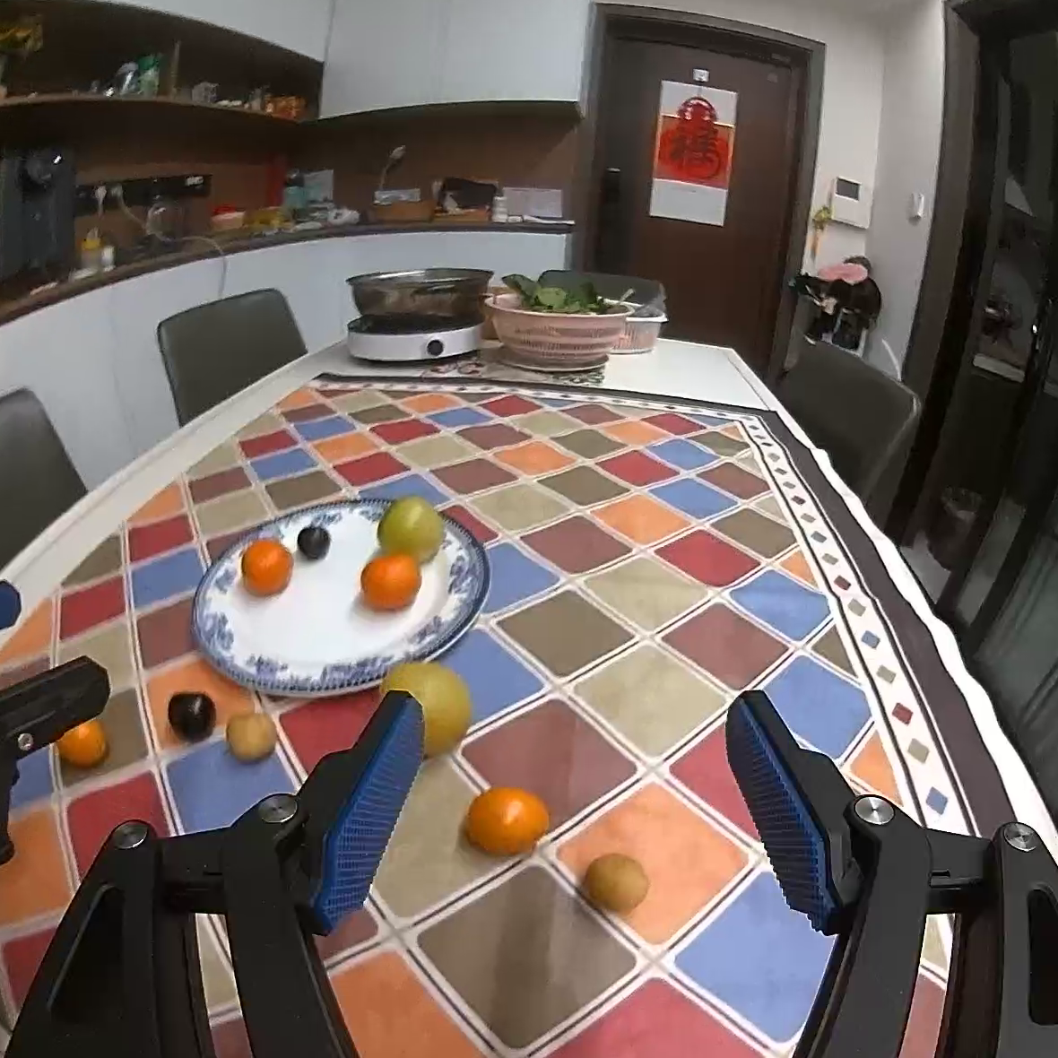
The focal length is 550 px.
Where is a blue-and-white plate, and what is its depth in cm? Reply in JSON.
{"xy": [309, 637], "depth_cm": 32.4}
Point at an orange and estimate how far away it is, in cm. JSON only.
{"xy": [509, 819], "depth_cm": 21.7}
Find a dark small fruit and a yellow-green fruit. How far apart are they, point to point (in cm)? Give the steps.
Dark small fruit: at (190, 710), depth ~ 23.9 cm
Yellow-green fruit: at (444, 698), depth ~ 25.0 cm
Difference in the image plane ~ 14.9 cm
Depth difference = 25.0 - 23.9 = 1.1 cm
Total distance = sqrt(difference in the image plane**2 + depth difference**2) = sqrt(14.9**2 + 1.1**2) = 14.9 cm
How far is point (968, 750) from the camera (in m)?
0.280
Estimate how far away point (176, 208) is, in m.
1.151
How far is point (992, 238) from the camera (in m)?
1.245
